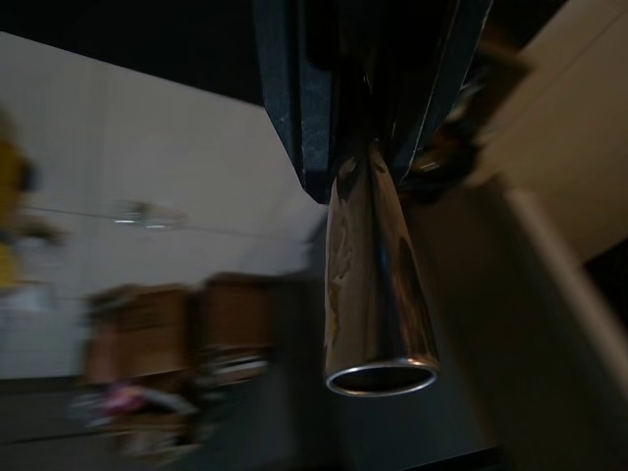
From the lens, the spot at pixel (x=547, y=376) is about 0.86 m away.
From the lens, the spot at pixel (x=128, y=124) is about 0.84 m away.
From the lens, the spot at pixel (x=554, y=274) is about 0.91 m away.
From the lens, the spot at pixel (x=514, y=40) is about 0.87 m away.
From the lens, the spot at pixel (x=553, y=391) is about 0.85 m away.
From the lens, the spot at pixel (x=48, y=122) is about 0.82 m away.
